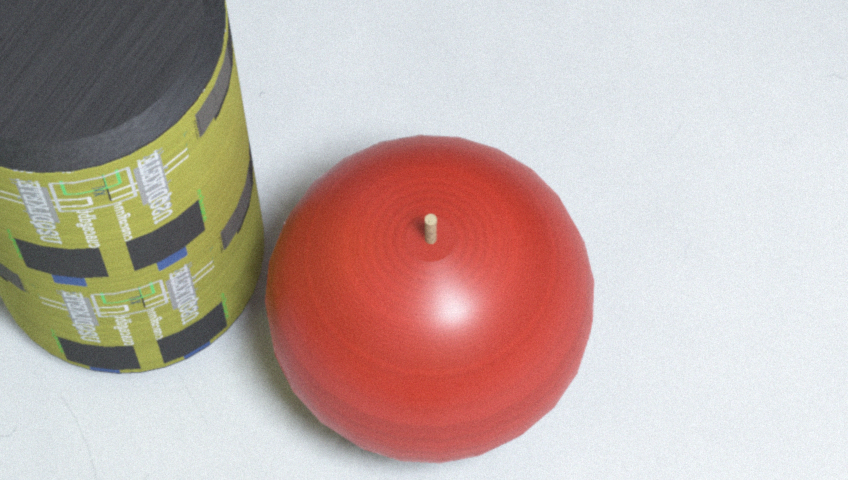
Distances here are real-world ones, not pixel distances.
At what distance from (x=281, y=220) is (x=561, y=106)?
3.03 inches

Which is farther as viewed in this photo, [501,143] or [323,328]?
[501,143]

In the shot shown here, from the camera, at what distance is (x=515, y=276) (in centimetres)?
46.1

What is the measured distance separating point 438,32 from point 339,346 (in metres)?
0.124

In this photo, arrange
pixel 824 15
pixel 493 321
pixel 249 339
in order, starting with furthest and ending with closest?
pixel 824 15 → pixel 249 339 → pixel 493 321

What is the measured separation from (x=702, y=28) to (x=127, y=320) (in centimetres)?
17.3

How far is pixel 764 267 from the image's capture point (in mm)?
532

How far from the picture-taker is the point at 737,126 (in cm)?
54.7

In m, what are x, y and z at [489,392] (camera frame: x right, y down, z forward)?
(0.014, 0.033, 0.463)

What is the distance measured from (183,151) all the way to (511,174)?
0.082m

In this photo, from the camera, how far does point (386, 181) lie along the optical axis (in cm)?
46.9

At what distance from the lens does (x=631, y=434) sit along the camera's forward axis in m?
0.515

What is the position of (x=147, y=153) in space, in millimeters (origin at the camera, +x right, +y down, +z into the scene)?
(-53, -17, 418)

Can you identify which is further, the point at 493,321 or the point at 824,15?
the point at 824,15

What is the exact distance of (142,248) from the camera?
453 millimetres

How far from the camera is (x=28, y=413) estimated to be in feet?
1.695

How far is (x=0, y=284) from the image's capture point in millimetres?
494

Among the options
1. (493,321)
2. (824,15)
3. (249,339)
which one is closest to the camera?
(493,321)

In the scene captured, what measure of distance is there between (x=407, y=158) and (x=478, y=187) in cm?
1.8

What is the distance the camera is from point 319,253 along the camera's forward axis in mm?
466

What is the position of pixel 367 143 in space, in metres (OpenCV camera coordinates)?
(-0.014, -0.024, 0.545)

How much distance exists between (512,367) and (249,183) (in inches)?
2.93

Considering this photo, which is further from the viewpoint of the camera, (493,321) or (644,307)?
(644,307)
